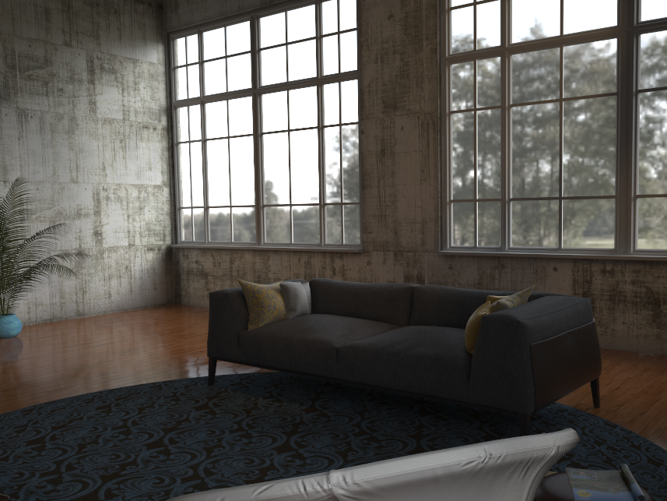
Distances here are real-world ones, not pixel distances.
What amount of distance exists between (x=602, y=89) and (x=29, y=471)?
20.2 ft

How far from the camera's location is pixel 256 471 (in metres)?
3.93

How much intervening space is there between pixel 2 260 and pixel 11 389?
148 inches

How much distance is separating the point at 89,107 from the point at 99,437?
6.75 m

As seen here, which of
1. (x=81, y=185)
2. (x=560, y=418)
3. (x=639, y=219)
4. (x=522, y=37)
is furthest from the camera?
(x=81, y=185)

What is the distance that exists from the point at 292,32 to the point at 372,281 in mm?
3628

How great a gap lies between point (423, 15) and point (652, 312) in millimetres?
4249

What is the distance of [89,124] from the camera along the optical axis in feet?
33.4

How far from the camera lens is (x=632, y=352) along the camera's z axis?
22.5 feet

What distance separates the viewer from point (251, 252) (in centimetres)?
1021

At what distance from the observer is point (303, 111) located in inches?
375

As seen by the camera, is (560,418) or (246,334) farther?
(246,334)

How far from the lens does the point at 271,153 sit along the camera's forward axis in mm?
9950

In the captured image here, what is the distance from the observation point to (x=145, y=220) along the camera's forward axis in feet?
35.9

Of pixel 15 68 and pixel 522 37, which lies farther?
pixel 15 68

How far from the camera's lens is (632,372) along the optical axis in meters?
6.01

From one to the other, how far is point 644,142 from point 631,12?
50.7 inches

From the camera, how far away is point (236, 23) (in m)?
10.2

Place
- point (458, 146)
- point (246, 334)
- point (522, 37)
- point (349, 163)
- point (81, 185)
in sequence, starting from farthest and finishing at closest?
point (81, 185), point (349, 163), point (458, 146), point (522, 37), point (246, 334)

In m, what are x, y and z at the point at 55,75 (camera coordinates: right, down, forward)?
(-3.85, -2.42, 9.74)

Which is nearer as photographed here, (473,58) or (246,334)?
(246,334)

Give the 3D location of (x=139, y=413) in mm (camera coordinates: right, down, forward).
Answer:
(-1436, 1207, 5141)

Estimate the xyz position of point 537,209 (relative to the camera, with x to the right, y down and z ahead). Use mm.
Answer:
(2238, -453, 7513)
